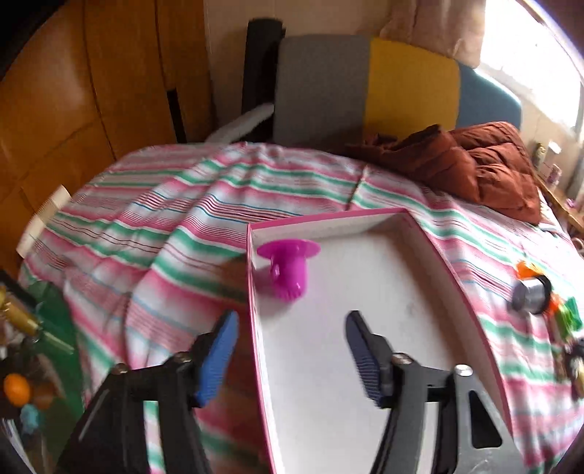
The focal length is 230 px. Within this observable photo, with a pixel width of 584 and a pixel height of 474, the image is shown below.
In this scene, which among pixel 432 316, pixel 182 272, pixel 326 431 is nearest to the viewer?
pixel 326 431

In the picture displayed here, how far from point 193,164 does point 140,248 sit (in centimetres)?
22.2

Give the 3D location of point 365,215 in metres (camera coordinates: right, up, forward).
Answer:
(0.085, 0.044, 0.241)

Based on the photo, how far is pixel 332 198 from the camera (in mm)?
301

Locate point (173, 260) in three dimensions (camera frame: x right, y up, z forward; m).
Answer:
(-0.136, -0.006, 0.235)

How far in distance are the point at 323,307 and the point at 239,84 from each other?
4.257ft

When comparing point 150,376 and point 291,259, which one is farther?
point 291,259

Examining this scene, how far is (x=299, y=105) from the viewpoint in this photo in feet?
2.56

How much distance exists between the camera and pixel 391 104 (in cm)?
65.3

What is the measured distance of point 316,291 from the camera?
0.671 feet

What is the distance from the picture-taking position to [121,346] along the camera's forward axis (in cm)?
16.3

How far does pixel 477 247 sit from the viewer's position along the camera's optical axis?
0.783 ft

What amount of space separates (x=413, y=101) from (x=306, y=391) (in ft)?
3.10

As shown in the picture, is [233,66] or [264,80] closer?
[264,80]

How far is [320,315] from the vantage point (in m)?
0.19

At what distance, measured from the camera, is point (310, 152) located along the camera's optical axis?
1.326 ft

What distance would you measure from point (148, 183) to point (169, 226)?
191mm
